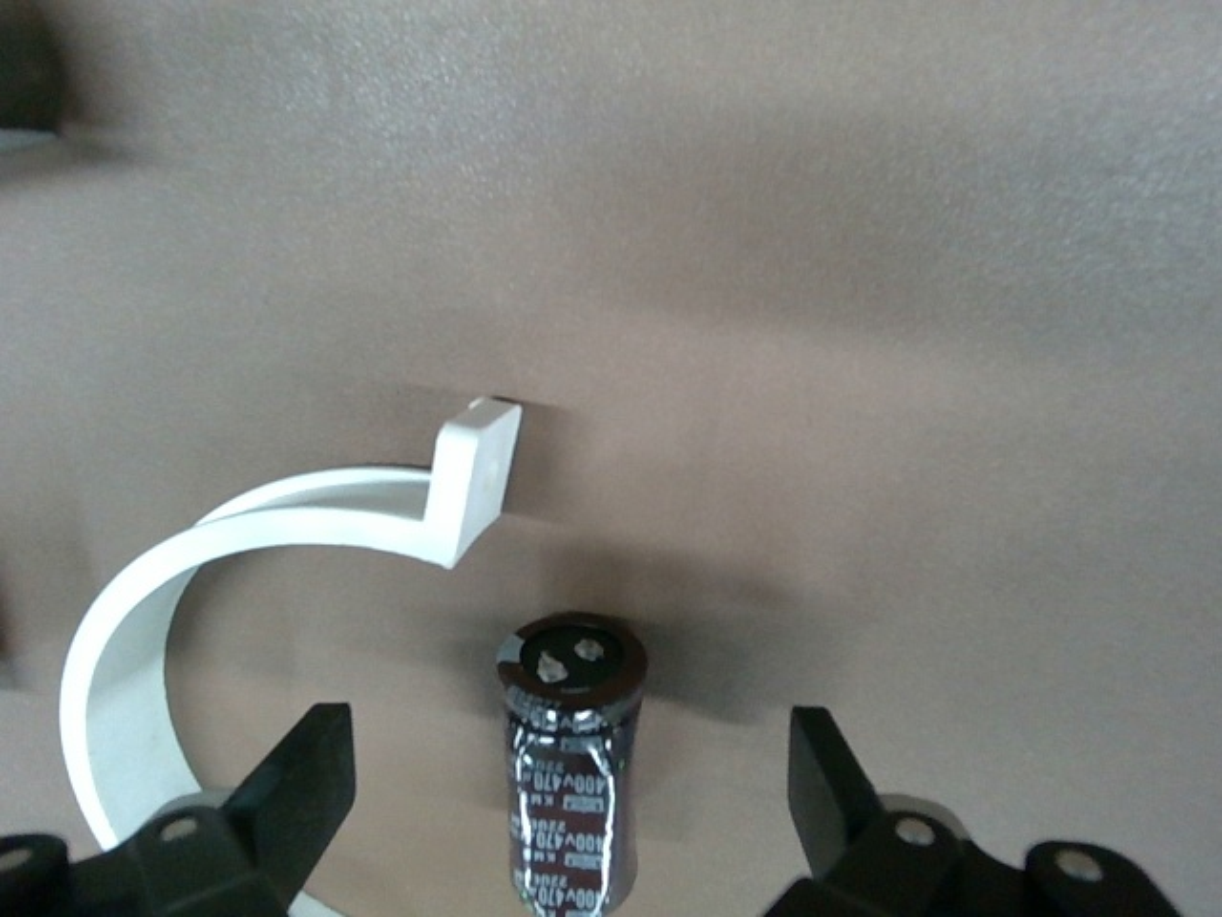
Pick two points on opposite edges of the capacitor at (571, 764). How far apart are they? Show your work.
Physical size: about 2.4 cm
Endpoints: (508, 764), (631, 764)
Size in pixels = 631 - 508 = 123 px
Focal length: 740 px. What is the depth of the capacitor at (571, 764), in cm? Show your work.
Depth = focal length * physical size / size in pixels = 740 * 2.4 / 123 = 14.4 cm
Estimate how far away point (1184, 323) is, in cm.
12.1
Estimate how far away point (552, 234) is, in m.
0.13
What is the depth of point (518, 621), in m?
0.17
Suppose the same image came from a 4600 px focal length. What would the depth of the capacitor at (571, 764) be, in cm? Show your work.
Depth = focal length * physical size / size in pixels = 4600 * 2.4 / 123 = 89.8 cm
